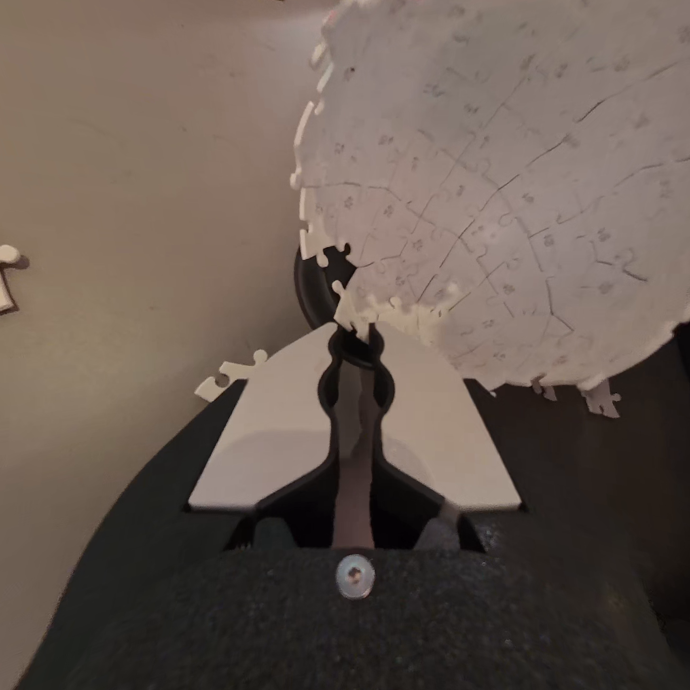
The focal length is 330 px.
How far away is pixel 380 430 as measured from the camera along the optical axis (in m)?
0.08

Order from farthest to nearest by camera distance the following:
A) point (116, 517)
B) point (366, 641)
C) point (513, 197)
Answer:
1. point (513, 197)
2. point (116, 517)
3. point (366, 641)

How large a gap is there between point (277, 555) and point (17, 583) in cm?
10.7

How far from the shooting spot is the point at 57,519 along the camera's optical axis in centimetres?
10.7

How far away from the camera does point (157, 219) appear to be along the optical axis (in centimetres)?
13.8

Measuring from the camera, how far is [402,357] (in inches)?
4.06

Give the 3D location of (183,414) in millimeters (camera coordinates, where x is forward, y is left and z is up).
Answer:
(126, 61, -27)

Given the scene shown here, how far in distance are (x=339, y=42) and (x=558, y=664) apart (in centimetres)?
12.3

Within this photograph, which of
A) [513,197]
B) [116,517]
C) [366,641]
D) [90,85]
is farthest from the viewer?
[90,85]

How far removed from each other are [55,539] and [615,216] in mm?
196

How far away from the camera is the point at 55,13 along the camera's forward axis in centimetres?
14.1

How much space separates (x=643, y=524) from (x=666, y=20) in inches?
10.77

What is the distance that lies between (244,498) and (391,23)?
11.2 centimetres

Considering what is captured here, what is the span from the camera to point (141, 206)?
13.7 centimetres

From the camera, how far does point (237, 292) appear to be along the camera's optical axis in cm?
14.4

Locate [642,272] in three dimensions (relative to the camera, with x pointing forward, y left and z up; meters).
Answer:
(0.085, -0.080, 0.019)

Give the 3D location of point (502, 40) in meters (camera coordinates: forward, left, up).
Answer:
(0.085, -0.042, 0.080)

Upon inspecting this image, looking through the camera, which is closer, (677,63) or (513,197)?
(677,63)

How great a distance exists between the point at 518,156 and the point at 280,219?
4.05 inches

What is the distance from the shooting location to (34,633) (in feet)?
0.33

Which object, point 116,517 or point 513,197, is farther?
point 513,197

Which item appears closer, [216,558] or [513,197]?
[216,558]

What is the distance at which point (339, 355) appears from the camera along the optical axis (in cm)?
12.0
